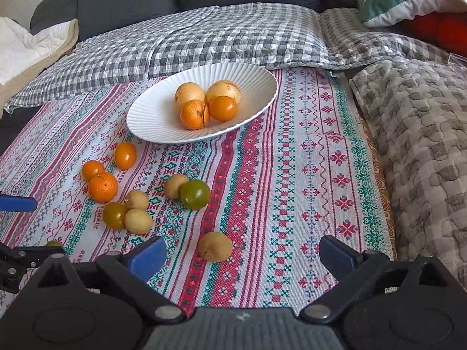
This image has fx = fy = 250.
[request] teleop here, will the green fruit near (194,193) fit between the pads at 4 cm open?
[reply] yes
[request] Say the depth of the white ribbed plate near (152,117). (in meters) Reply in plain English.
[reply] The camera sees the white ribbed plate near (152,117) at a depth of 0.336 m.
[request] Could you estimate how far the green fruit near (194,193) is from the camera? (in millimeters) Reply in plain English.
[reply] The range from the camera to the green fruit near (194,193) is 233 mm.
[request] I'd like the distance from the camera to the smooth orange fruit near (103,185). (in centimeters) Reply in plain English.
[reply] Seen from the camera, the smooth orange fruit near (103,185) lies at a depth of 25.8 cm.
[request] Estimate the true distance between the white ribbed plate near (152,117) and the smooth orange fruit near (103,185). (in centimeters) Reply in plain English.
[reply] In the real scene, the white ribbed plate near (152,117) and the smooth orange fruit near (103,185) are separated by 12.6 cm, point to point.
